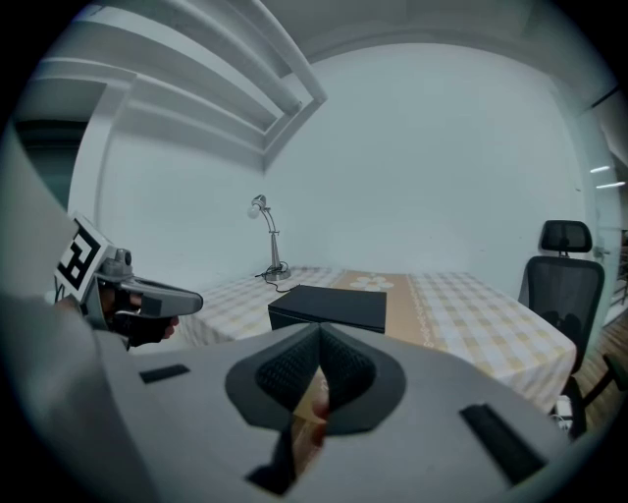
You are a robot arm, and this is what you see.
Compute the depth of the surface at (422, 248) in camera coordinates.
63.4cm
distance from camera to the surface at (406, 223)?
65.1cm
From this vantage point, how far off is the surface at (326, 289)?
32.2cm
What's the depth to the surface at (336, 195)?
77.7cm
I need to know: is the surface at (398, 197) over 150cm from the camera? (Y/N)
N
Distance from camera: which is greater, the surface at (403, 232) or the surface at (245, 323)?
the surface at (403, 232)
